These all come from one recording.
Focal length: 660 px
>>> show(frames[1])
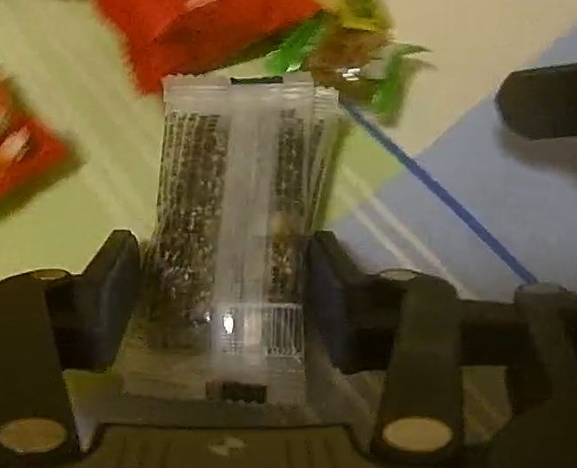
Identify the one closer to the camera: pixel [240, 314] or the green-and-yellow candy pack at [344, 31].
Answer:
The nearer one is pixel [240, 314].
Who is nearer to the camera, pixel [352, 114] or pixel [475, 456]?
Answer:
Pixel [475, 456].
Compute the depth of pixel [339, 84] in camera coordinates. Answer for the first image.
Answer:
It's about 193 millimetres away.
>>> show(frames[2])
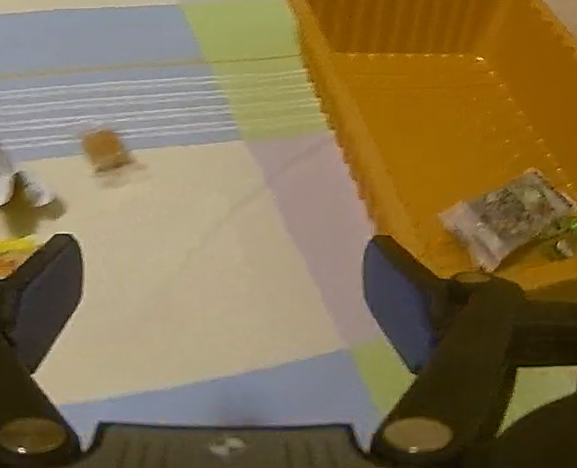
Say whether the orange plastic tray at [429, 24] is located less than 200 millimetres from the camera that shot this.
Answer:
Nope.
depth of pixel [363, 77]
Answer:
Pixel [363, 77] sits about 447 millimetres away.
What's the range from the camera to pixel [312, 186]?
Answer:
It's roughly 377 millimetres from the lens.
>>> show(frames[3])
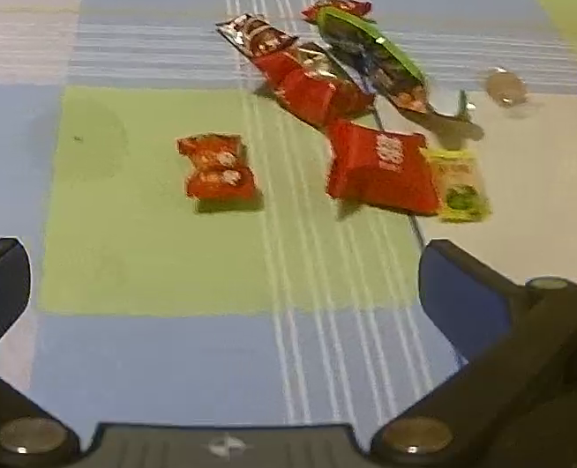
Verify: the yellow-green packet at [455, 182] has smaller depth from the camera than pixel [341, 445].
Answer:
Nope.
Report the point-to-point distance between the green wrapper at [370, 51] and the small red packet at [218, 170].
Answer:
The distance is about 127 millimetres.
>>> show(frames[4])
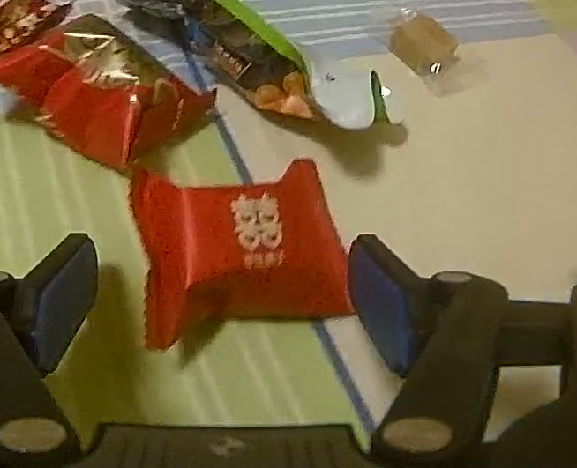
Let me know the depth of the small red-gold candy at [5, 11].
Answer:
Depth: 201 millimetres.
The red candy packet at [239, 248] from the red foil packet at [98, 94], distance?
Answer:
They're about 63 millimetres apart.
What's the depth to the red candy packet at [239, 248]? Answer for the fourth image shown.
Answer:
I'd say 158 millimetres.
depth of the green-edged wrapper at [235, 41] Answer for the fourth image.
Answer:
About 203 millimetres from the camera.
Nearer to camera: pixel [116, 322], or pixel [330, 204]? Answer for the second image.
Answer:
Pixel [116, 322] is closer.
